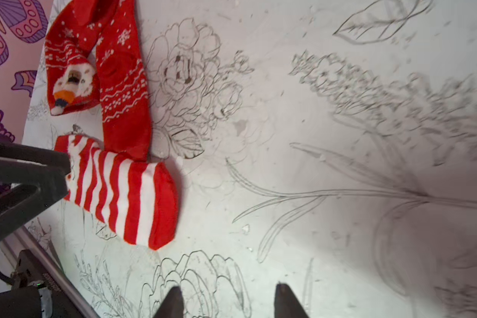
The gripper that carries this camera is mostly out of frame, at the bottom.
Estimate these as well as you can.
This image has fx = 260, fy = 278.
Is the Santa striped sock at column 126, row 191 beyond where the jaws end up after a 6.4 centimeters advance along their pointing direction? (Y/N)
Y

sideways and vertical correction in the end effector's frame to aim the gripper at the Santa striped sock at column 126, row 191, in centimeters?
Move the gripper 10.1 centimeters to the left and 5.5 centimeters down.

